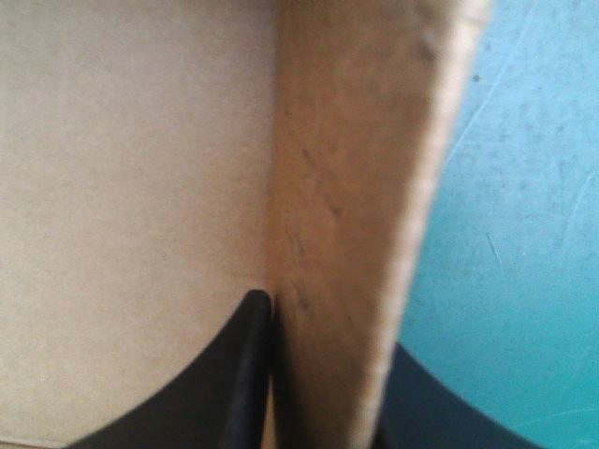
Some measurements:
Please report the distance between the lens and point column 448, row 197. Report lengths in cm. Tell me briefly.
The depth of point column 448, row 197 is 15.1 centimeters.
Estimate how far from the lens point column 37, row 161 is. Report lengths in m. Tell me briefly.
Point column 37, row 161 is at a depth of 0.149 meters.
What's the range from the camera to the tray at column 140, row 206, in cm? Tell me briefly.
The tray at column 140, row 206 has a depth from the camera of 15.2 centimeters.
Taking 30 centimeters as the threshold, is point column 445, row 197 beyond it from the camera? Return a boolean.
false
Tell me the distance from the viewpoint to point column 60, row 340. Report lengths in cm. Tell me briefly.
Relative to the camera, point column 60, row 340 sits at a depth of 16.8 centimeters.
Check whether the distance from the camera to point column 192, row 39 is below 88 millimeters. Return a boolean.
false
